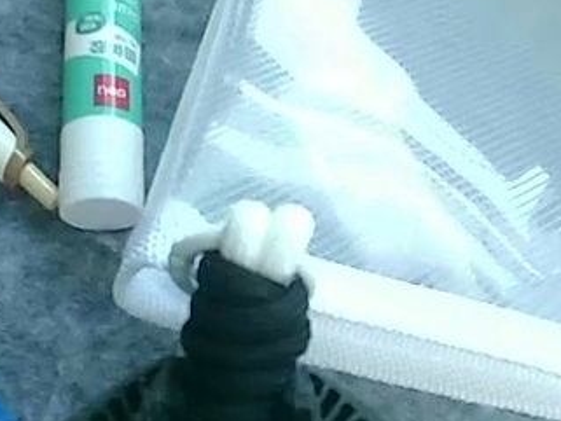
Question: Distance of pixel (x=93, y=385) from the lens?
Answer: 17.7 cm, roughly.

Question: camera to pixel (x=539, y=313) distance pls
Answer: Depth: 19.4 cm.

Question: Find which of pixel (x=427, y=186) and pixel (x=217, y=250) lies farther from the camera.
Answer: Pixel (x=427, y=186), by depth.

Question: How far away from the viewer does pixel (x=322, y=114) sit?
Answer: Pixel (x=322, y=114) sits about 20.7 cm away.

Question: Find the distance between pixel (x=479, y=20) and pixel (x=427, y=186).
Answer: About 6.2 cm, straight-line.

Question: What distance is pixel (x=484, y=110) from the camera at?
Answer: Maybe 22.0 cm.

